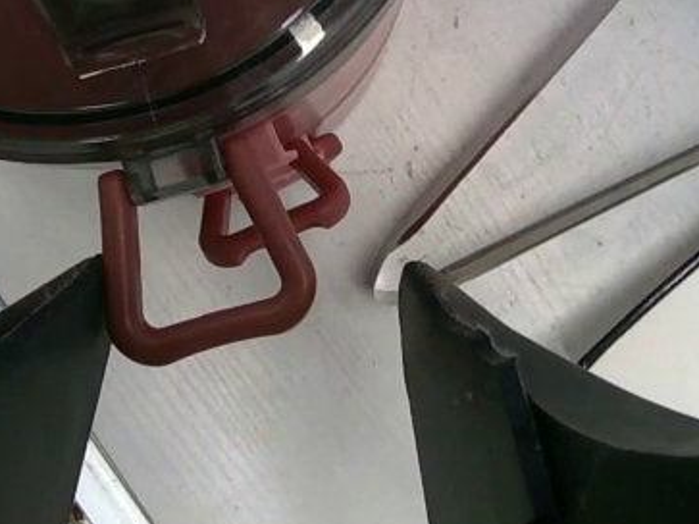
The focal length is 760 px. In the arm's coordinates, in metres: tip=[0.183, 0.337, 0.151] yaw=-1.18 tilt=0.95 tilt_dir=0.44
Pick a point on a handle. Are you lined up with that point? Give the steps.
Handle: pixel (153, 345)
Where the gripper would land if it went straight down: (255, 278)
Error right in the picture ≈ -0.017 m
Error up in the picture ≈ -0.012 m
Picture right, in the arm's axes = (cos(yaw), sin(yaw)) = (cos(-1.18), sin(-1.18)) = (0.381, -0.925)
Picture up, in the arm's axes = (-sin(yaw), cos(yaw)) = (0.925, 0.381)
Move = error right · picture right + error up · picture up = -0.017 · (0.381, -0.925) + (-0.012) · (0.925, 0.381) = (-0.018, 0.011) m
Target = tip + move = (0.183, 0.337) + (-0.018, 0.011) = (0.165, 0.348) m
Length of the move = √((-0.018)² + 0.011²) = 0.021 m
Lined up (within 0.02 m)? 0.021 ≥ 0.02, so no
